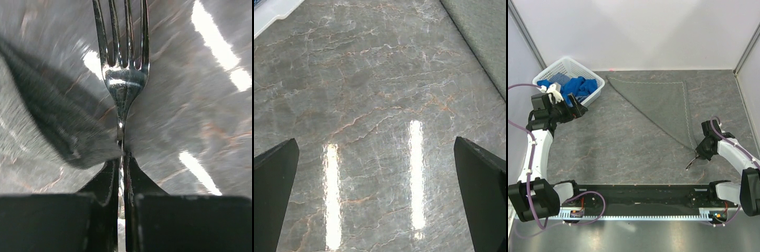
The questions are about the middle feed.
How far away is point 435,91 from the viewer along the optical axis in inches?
16.14

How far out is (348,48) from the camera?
344 mm

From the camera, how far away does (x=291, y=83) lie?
311mm

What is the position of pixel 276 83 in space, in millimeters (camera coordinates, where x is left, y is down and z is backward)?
(113, -46, -304)

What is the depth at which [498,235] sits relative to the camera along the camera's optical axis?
9.7 centimetres

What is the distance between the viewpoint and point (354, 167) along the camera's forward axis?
1.152 ft

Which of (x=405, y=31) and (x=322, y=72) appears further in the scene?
(x=405, y=31)

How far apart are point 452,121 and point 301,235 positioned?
258 millimetres

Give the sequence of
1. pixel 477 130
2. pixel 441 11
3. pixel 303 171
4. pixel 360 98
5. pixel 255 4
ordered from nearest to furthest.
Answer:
pixel 255 4 < pixel 303 171 < pixel 360 98 < pixel 441 11 < pixel 477 130

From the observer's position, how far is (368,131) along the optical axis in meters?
0.359

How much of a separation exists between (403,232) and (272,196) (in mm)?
305

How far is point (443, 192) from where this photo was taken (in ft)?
1.380

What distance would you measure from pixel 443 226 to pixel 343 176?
180 mm

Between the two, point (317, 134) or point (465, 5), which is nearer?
point (317, 134)

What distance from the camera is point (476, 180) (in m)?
0.118

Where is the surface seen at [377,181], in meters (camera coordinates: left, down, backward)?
(0.003, 0.070, -0.367)

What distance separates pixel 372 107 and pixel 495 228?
0.273 meters

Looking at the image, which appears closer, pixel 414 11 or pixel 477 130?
pixel 414 11

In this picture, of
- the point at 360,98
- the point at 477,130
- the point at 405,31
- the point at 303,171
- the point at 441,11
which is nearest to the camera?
the point at 303,171

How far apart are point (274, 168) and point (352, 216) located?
25.2cm

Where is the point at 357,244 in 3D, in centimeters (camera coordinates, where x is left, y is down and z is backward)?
(2.8, 14.6, -35.6)

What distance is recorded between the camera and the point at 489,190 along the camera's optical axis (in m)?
0.104

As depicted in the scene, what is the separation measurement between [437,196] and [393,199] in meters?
0.073
